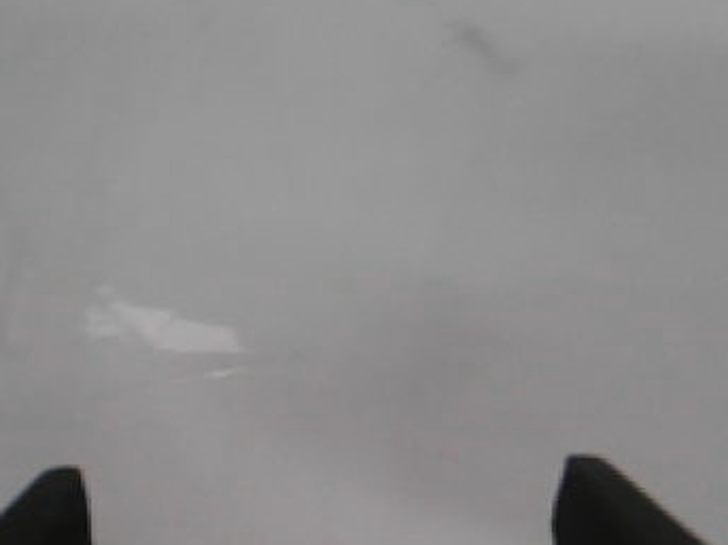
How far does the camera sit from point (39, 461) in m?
0.298

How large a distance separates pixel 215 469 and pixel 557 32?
141 mm

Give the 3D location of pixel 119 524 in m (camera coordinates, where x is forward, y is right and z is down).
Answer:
(0.287, -0.067, 0.070)

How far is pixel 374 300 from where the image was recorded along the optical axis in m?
0.258

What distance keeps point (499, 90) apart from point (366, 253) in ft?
0.168

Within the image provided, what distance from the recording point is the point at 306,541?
265 millimetres

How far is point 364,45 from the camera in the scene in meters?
0.258

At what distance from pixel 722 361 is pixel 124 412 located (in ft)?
0.513

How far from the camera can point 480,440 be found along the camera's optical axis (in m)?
0.248

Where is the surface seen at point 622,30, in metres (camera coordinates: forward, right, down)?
(0.234, 0.058, -0.054)

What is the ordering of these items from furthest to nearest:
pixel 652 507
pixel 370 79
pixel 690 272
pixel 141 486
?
pixel 141 486
pixel 370 79
pixel 690 272
pixel 652 507

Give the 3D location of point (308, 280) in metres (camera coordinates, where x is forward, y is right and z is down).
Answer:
(0.265, -0.014, 0.002)

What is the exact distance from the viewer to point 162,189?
28.2cm

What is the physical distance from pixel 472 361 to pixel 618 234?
45 millimetres

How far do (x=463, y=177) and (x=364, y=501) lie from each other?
0.084 m

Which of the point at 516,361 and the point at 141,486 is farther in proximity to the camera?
the point at 141,486

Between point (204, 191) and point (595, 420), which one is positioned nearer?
point (595, 420)

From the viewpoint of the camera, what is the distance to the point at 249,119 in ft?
0.889

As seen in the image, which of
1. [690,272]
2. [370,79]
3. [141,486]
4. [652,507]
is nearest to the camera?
[652,507]

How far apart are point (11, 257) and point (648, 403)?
7.19 inches

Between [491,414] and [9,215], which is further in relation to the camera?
[9,215]

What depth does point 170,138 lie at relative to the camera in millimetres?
280

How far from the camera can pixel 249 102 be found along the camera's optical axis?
10.67 inches
